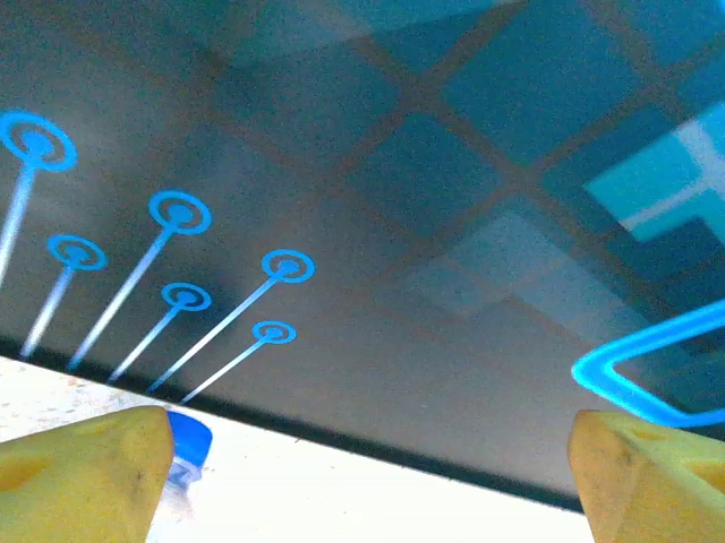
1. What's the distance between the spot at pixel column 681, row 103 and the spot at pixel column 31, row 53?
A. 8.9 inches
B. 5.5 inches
B. 5.5 inches
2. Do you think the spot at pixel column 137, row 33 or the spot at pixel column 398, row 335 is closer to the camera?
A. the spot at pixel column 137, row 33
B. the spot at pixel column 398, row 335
A. the spot at pixel column 137, row 33
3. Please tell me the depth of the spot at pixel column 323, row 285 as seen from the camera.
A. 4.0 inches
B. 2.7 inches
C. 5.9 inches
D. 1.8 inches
C. 5.9 inches
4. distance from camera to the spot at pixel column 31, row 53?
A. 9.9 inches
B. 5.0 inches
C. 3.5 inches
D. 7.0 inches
C. 3.5 inches
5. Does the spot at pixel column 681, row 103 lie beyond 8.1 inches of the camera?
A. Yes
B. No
B. No
